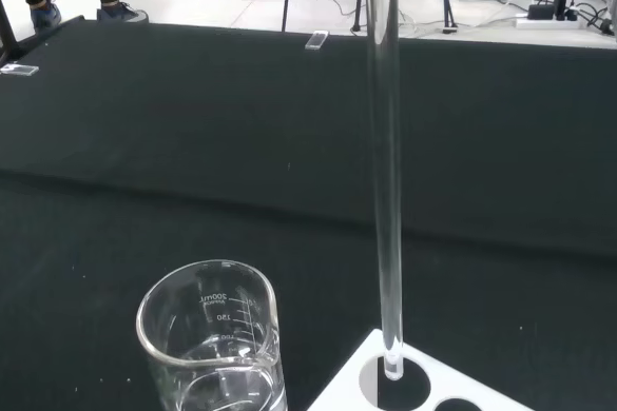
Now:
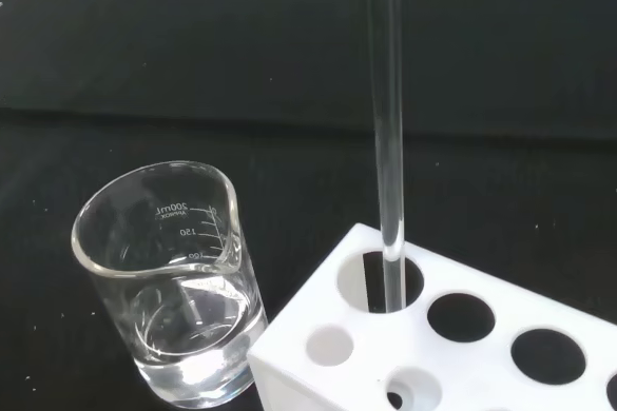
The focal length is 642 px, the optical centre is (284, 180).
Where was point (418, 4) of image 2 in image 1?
[421, 107]
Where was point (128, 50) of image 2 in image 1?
[157, 126]
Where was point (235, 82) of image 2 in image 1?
[255, 167]
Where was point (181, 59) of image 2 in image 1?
[206, 140]
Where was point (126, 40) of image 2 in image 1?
[155, 117]
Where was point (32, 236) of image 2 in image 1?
[70, 302]
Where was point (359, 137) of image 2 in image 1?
[366, 230]
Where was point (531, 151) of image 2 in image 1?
[517, 257]
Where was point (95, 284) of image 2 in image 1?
[150, 365]
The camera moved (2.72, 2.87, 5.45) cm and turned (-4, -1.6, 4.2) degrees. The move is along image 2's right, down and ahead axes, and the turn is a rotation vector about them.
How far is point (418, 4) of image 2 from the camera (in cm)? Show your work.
In image 1: (421, 107)
Lens distortion: small
Corrected for the turn = (421, 107) rotated by (4, 1.6, -4.2) degrees = (434, 50)
Parallax in y = 50 − 4 = 46 px
Pixels from centre = 50 − 180 = -130 px
Depth = (focal length × move down − pixels from centre × move ahead) / parallax = (642 × 2.87 − (-130) × 5.45) / 46 = (1842.54 − (-708.5)) / 46 = 2551.04 / 46 = 55.5 cm
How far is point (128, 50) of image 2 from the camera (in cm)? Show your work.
In image 1: (157, 126)
Lens distortion: small
Corrected for the turn = (157, 126) rotated by (4, 1.6, -4.2) degrees = (169, 90)
Parallax in x = 169 − 128 = 41 px
Pixels from centre = 169 − 284 = -115 px
Depth = (focal length × move right − pixels from centre × move ahead) / parallax = (642 × 2.72 − (-115) × 5.45) / 41 = (1746.24 − (-626.75)) / 41 = 2372.99 / 41 = 57.9 cm
